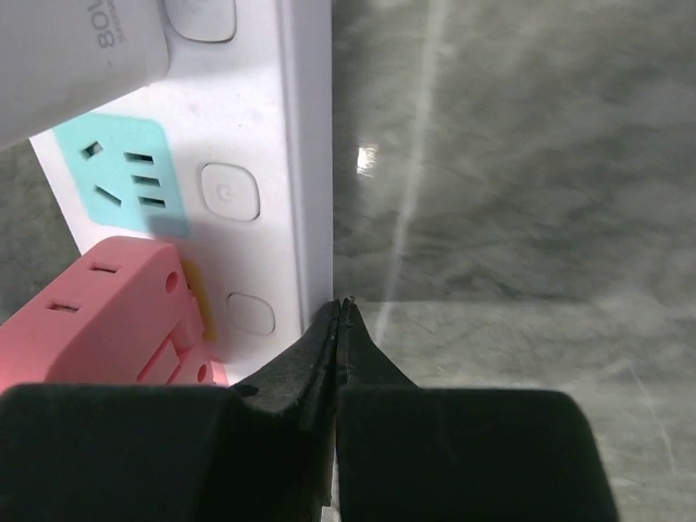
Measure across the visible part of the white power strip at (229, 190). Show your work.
Actual size ~ 8.0 cm
Endpoints: (54, 193), (330, 189)
Apparent size = sqrt((330 - 54)**2 + (193 - 189)**2) = 276 px
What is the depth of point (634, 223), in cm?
11.5
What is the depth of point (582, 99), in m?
0.10
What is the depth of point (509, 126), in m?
0.11
